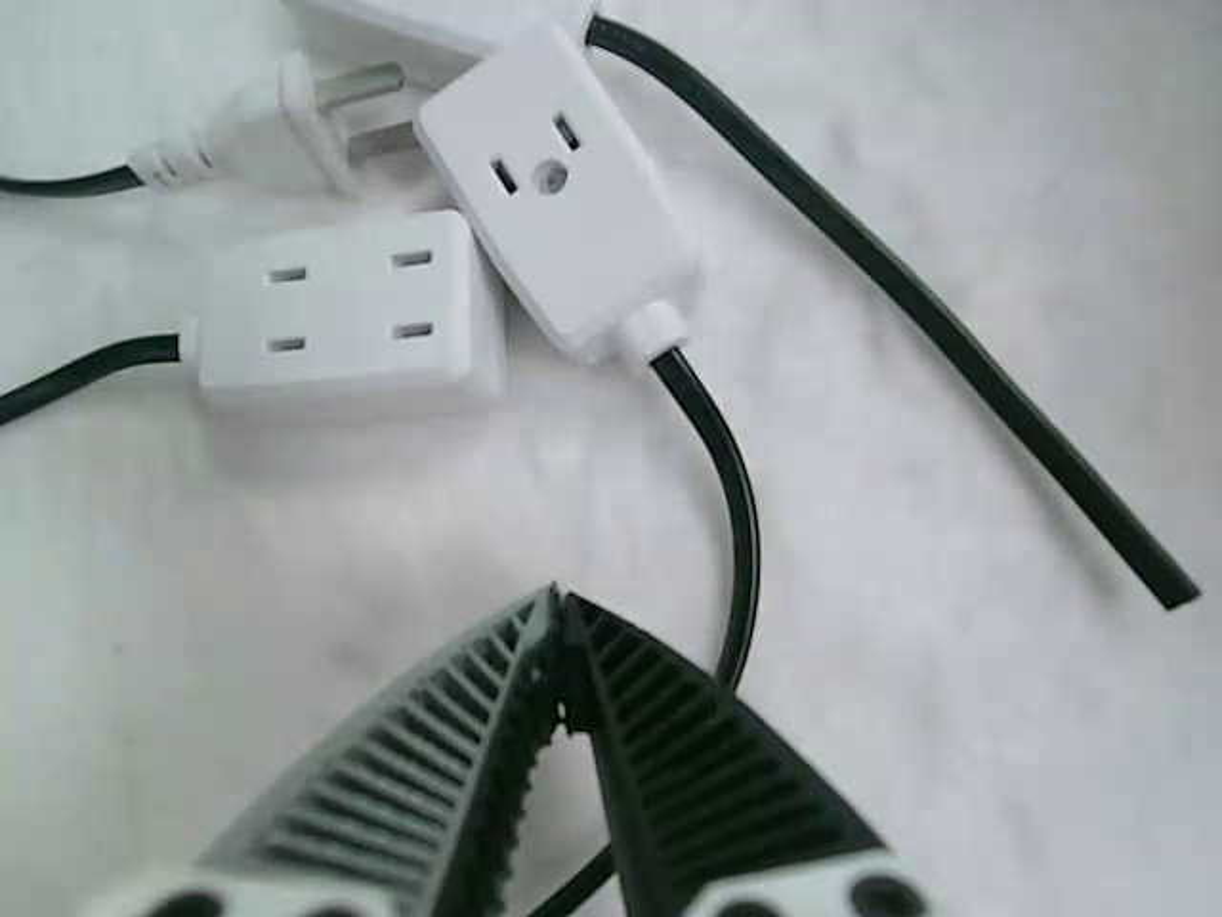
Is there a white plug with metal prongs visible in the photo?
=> Yes, a white plug with metal prongs is visible at the upper left.
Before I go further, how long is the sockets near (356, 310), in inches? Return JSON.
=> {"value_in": 2.0}
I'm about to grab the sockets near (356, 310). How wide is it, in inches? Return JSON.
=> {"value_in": 1.1}
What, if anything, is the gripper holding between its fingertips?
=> The gripper does not appear to be holding anything between its fingertips.
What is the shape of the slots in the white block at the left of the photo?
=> Narrow rectangles
